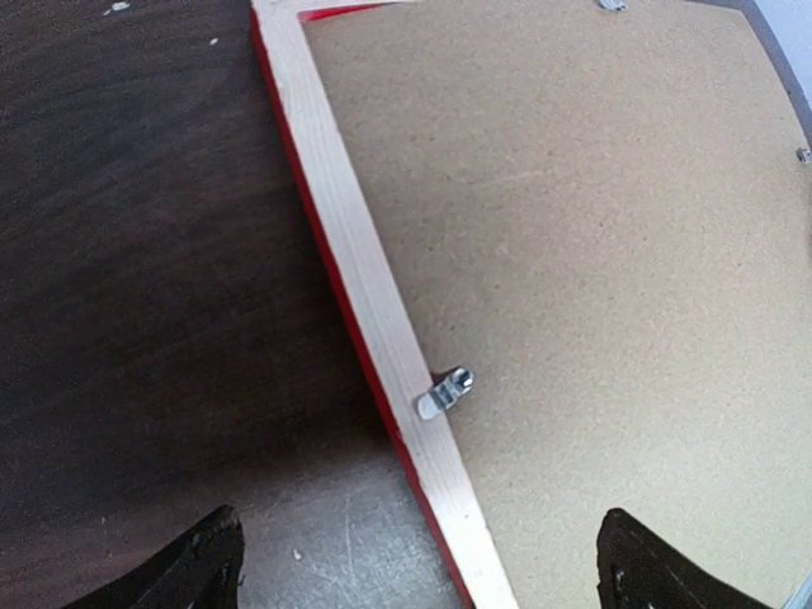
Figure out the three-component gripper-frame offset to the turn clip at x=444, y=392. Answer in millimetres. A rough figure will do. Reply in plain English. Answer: The fingertips need to go 8mm right, 8mm up and 52mm forward.
